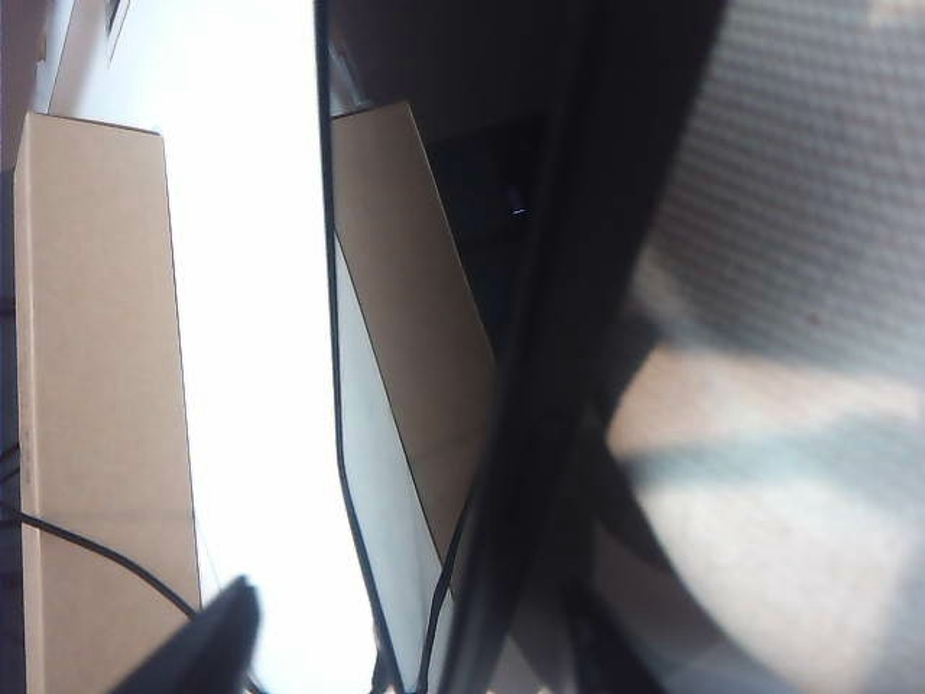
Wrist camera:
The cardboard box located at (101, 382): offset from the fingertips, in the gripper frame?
left 7.0 in; down 4.1 in; forward 7.9 in

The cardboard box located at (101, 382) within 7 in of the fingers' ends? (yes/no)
no

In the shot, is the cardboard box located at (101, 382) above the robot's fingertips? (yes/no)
yes

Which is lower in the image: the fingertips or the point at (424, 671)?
the point at (424, 671)

